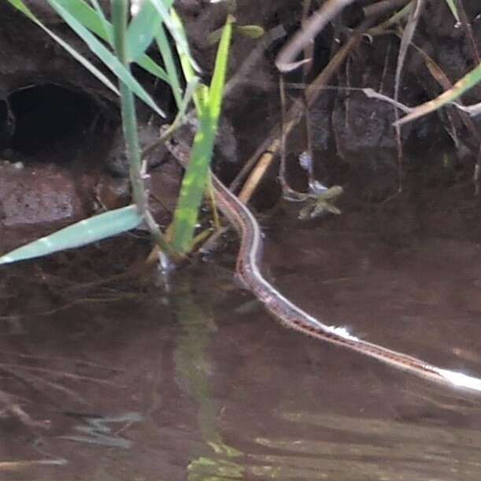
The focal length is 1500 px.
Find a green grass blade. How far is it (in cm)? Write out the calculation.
Pixel: (201, 152)
Opposite edges: (179, 251), (231, 17)
Apparent size = √((231 - 179)² + (251 - 17)²) = 240 px
Real size ≈ 21.0 cm
Depth = focal length × real size / apparent size = 1500 × 21.0 / 240 = 131.2 cm
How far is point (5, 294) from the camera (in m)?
1.43
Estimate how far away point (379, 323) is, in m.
1.38
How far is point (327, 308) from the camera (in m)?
1.41
